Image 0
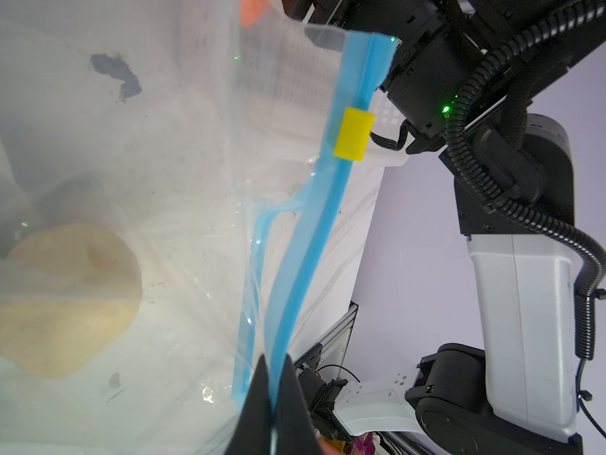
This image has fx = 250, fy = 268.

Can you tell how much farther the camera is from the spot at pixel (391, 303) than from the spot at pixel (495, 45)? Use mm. Approximately 607 mm.
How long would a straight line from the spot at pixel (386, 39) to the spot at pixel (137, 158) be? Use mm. Approximately 186 mm.
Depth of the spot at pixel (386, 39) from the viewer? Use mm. Approximately 72 mm.
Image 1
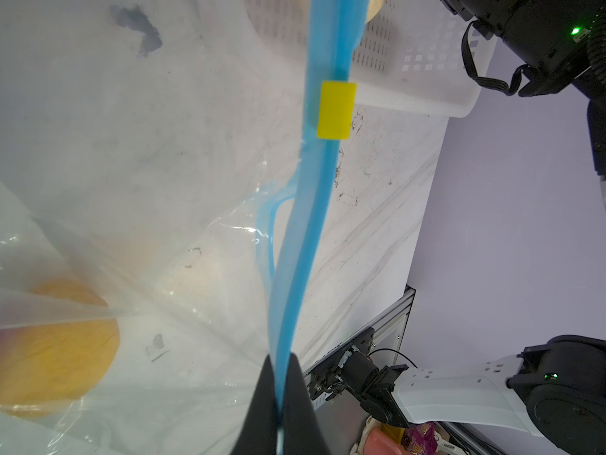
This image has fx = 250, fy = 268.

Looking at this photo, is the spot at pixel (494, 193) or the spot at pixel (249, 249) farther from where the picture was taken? The spot at pixel (494, 193).
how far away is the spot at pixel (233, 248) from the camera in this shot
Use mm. Approximately 268 mm.
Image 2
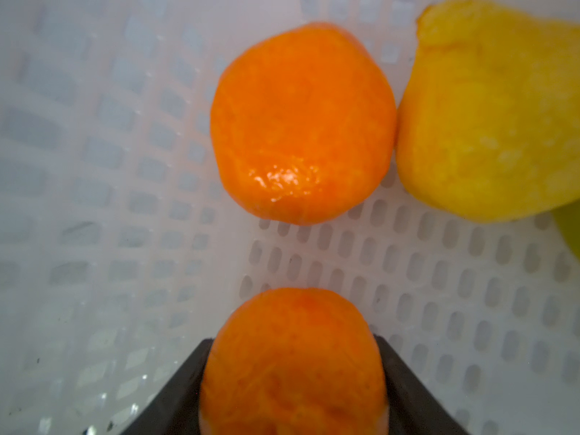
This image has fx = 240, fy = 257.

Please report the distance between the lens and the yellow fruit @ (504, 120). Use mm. Approximately 52 mm.
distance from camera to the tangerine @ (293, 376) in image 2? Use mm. Approximately 63 mm.
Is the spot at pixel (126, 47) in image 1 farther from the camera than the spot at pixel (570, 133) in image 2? Yep.
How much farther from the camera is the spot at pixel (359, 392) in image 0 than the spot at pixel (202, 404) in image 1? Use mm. 136 mm.
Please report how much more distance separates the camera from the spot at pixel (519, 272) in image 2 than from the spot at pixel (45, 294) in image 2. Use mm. Approximately 30 mm.
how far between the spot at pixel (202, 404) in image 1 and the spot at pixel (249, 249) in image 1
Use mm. Approximately 193 mm.
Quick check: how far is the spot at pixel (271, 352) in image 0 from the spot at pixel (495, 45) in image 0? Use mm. Approximately 200 mm.
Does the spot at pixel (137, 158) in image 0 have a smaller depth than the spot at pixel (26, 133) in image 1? Nope.
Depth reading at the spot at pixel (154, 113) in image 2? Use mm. Approximately 73 mm.
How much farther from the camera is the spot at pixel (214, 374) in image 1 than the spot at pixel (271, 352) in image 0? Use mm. 218 mm.
